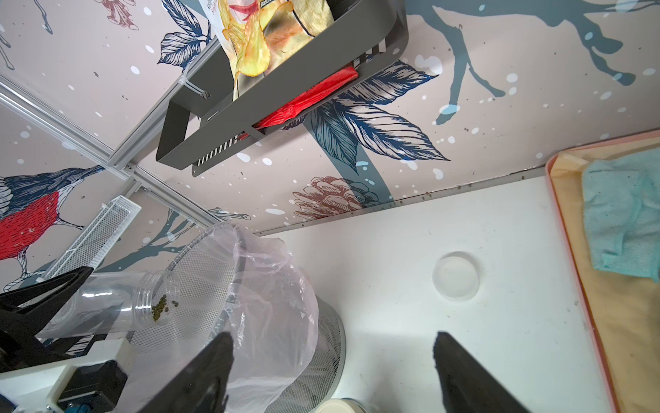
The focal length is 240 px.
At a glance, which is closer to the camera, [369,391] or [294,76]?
[294,76]

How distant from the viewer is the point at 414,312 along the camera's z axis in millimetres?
402

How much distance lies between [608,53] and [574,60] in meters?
0.03

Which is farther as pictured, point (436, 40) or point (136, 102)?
point (136, 102)

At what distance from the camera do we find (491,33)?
31.4 cm

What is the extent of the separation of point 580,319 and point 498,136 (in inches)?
10.77

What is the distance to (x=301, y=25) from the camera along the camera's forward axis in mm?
230

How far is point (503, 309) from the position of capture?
0.34m

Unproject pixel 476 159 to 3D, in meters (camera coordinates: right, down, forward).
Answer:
(0.279, -0.083, 0.458)

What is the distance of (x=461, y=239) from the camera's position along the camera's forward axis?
422 millimetres

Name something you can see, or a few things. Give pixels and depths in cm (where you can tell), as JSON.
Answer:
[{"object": "pink tray", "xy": [615, 317], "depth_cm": 26.3}, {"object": "clear plastic liner", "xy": [280, 299]}, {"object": "clear round lid", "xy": [456, 276]}, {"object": "teal cloth", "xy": [628, 218]}]

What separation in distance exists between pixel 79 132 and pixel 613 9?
1.03 meters

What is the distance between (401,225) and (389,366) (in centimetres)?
24.5

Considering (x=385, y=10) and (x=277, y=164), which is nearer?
(x=385, y=10)

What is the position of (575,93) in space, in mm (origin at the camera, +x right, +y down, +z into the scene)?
(351, -151, 342)

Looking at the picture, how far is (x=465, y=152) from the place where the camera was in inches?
17.87

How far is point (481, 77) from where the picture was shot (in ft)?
1.17

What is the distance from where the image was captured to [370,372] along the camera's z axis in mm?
391
